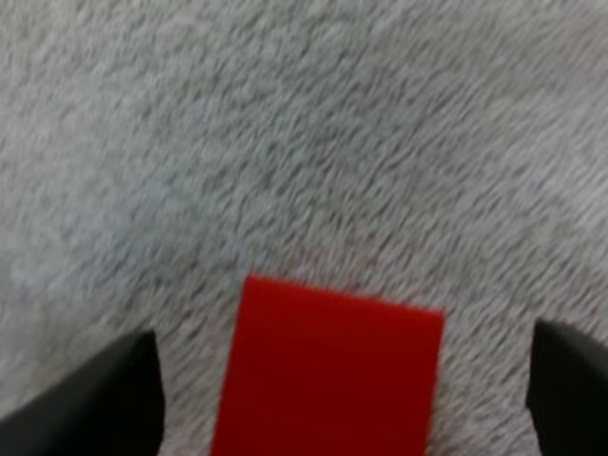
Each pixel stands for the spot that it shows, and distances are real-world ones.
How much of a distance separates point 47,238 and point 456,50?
0.400 feet

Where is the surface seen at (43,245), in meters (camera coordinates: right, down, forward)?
(-0.072, 0.002, 0.157)

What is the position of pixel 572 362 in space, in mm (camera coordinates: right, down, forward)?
(43, 20, 95)

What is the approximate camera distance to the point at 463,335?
15.0 centimetres

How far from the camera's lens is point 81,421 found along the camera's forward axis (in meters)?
0.072

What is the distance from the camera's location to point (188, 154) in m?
0.158

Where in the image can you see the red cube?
(328, 371)

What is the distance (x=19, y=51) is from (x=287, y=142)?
0.262 feet

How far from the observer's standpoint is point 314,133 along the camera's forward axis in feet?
0.519

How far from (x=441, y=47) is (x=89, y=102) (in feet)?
0.321

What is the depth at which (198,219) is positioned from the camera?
156mm

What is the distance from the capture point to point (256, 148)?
0.519ft

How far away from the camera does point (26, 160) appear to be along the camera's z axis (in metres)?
0.160

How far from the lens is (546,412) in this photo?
0.345 ft

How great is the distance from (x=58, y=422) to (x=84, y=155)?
105 mm
